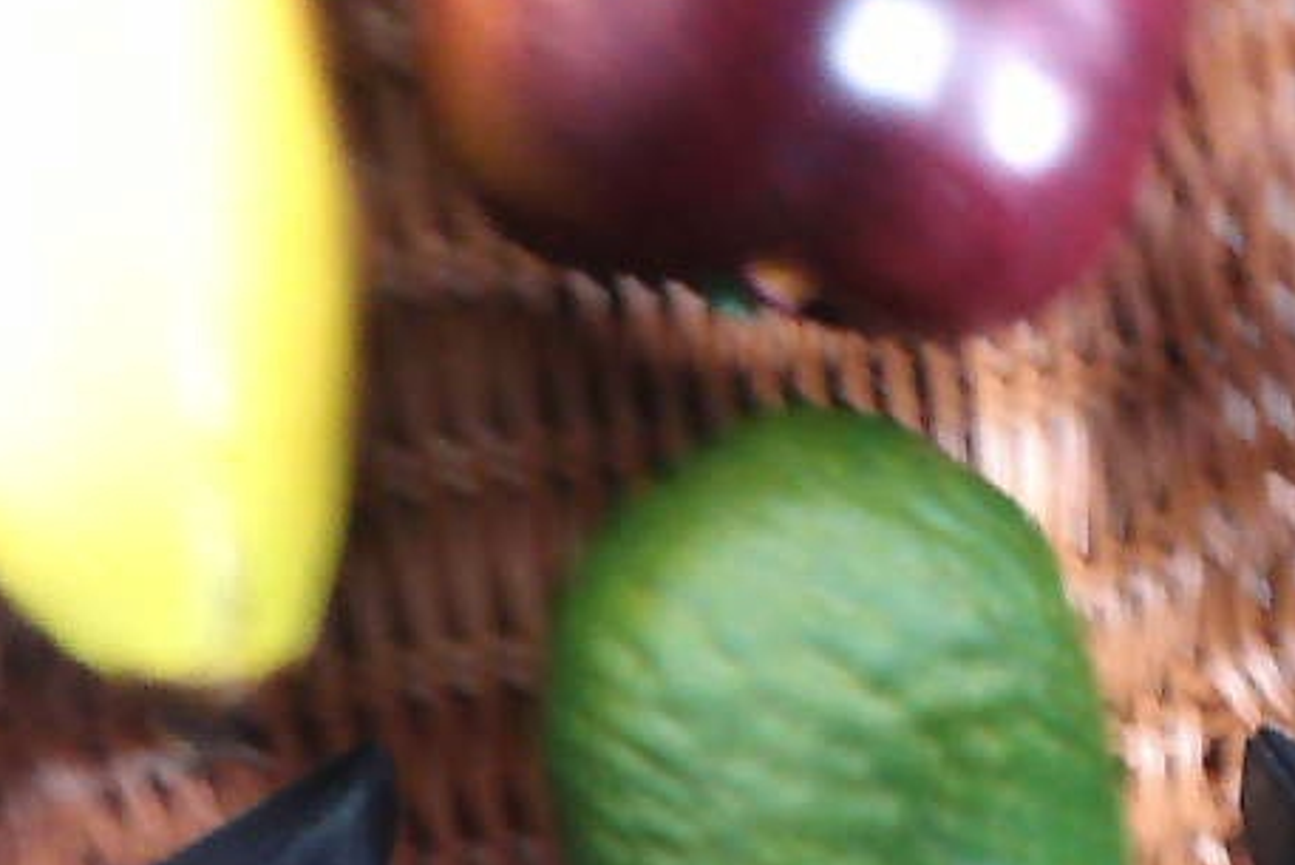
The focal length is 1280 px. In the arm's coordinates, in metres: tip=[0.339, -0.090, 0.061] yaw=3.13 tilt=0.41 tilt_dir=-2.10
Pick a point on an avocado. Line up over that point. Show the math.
Avocado: pixel (845, 835)
Going straight down, the gripper lands at: (834, 773)
Offset right in the picture ≈ -0.004 m
Offset up in the picture ≈ 0.000 m
Picture right, in the arm's axes = (cos(yaw), sin(yaw)) = (cos(3.13), sin(3.13)) = (-1.000, 0.012)
Picture up, in the arm's axes = (-sin(yaw), cos(yaw)) = (-0.012, -1.000)
Move = offset right × picture right + offset up × picture up = -0.004 × (-1.000, 0.012) + 0.000 × (-0.012, -1.000) = (0.004, 0.000) m
Goal = tip + move = (0.339, -0.090) + (0.004, 0.000) = (0.343, -0.090) m
Distance to move = √(0.004² + 0.000²) = 0.004 m
Lined up before moving (within 0.02 m)? 0.004 < 0.02, so yes
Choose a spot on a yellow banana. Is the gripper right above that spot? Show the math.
Yellow banana: pixel (94, 208)
Going straight down, the gripper lands at: (834, 773)
Offset right in the picture ≈ -0.061 m
Offset up in the picture ≈ 0.049 m
Picture right, in the arm's axes = (cos(yaw), sin(yaw)) = (cos(3.13), sin(3.13)) = (-1.000, 0.012)
Picture up, in the arm's axes = (-sin(yaw), cos(yaw)) = (-0.012, -1.000)
Move = offset right × picture right + offset up × picture up = -0.061 × (-1.000, 0.012) + 0.049 × (-0.012, -1.000) = (0.060, -0.050) m
Goal = tip + move = (0.339, -0.090) + (0.060, -0.050) = (0.399, -0.140) m
Distance to move = √(0.060² + (-0.050)²) = 0.078 m
Lined up (within 0.02 m)? 0.078 ≥ 0.02, so no
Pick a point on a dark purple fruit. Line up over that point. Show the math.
Dark purple fruit: pixel (831, 38)
Going straight down, the gripper lands at: (834, 773)
Offset right in the picture ≈ -0.007 m
Offset up in the picture ≈ 0.060 m
Picture right, in the arm's axes = (cos(yaw), sin(yaw)) = (cos(3.13), sin(3.13)) = (-1.000, 0.012)
Picture up, in the arm's axes = (-sin(yaw), cos(yaw)) = (-0.012, -1.000)
Move = offset right × picture right + offset up × picture up = -0.007 × (-1.000, 0.012) + 0.060 × (-0.012, -1.000) = (0.006, -0.060) m
Goal = tip + move = (0.339, -0.090) + (0.006, -0.060) = (0.345, -0.150) m
Distance to move = √(0.006² + (-0.060)²) = 0.060 m
Lined up before moving (within 0.02 m)? 0.060 ≥ 0.02, so no
